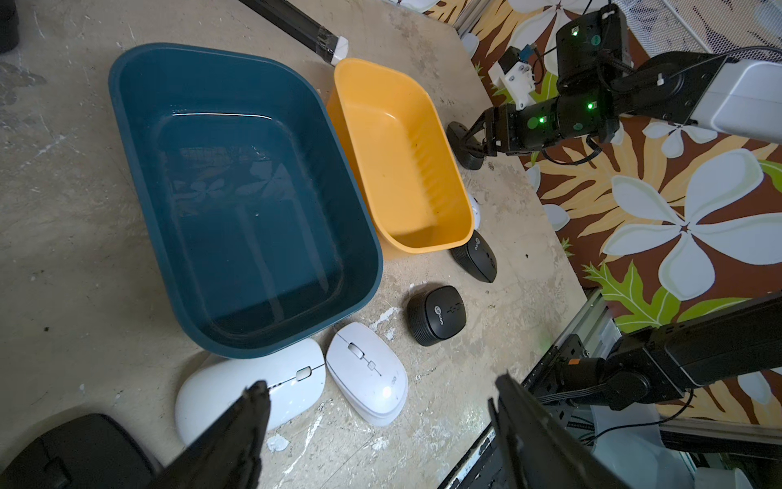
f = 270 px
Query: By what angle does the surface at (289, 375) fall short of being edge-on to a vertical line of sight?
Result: 77°.
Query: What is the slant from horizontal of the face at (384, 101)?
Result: 82°.
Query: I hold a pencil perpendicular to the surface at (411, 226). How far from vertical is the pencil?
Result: 4°.
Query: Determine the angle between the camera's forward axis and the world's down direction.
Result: 39°.
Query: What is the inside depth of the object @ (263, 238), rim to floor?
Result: 6.2 centimeters.
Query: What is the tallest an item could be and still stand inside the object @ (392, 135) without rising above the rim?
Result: 6.1 centimeters.
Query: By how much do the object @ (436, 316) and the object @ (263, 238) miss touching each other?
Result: 7.4 centimeters.
